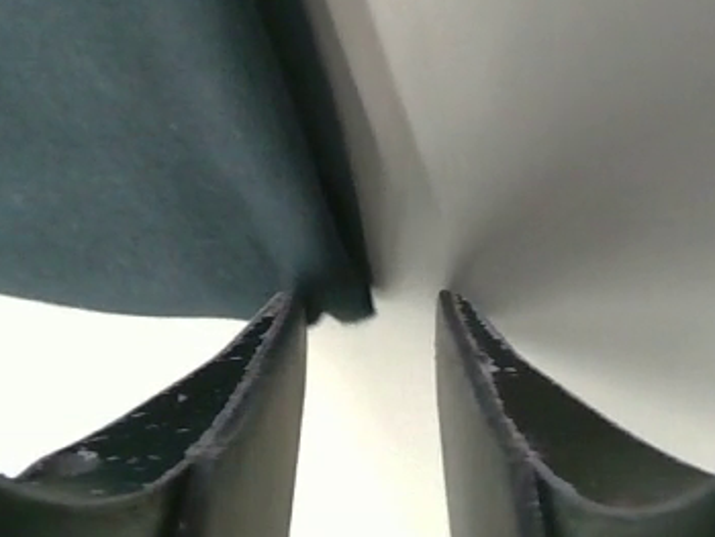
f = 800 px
- Is the black cloth located at (11, 52) inside 180 mm of the manipulator's finger tips? Return JSON.
- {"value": true}
